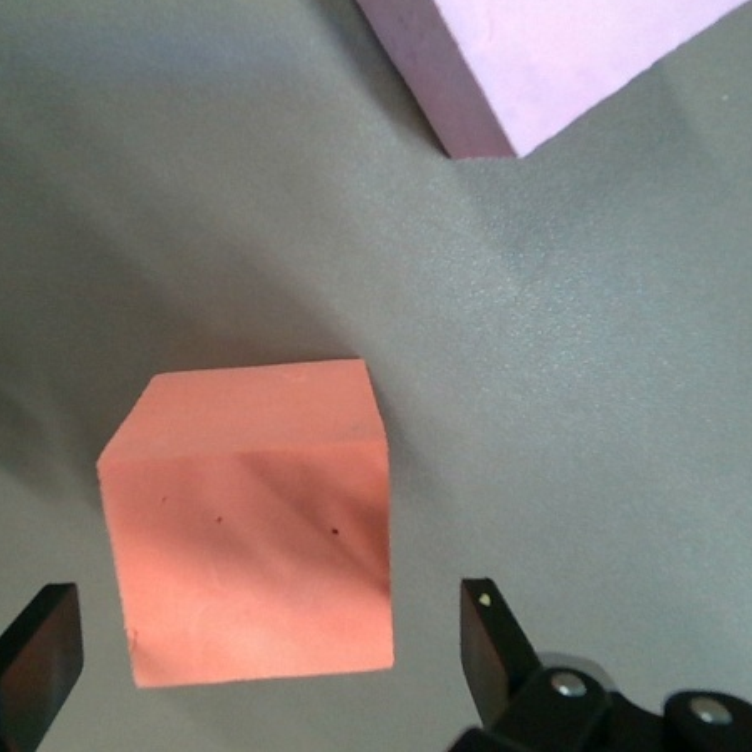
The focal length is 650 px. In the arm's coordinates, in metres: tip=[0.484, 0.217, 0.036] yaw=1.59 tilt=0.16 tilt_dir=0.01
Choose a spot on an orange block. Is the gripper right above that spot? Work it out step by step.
Orange block: at (253, 523)
Going straight down, the gripper lands at: (272, 588)
Error right in the image ≈ -0.002 m
Error up in the image ≈ 0.027 m
Image right, in the arm's axes = (cos(yaw), sin(yaw)) = (cos(1.59), sin(1.59)) = (-0.019, 1.000)
Image up, in the arm's axes = (-sin(yaw), cos(yaw)) = (-1.000, -0.019)
Move = error right × image right + error up × image up = -0.002 × (-0.019, 1.000) + 0.027 × (-1.000, -0.019) = (-0.027, -0.003) m
New position = tip + move = (0.484, 0.217) + (-0.027, -0.003) = (0.457, 0.214) m
Distance to move = √((-0.027)² + (-0.003)²) = 0.027 m
Lined up (within 0.02 m)? 0.027 ≥ 0.02, so no
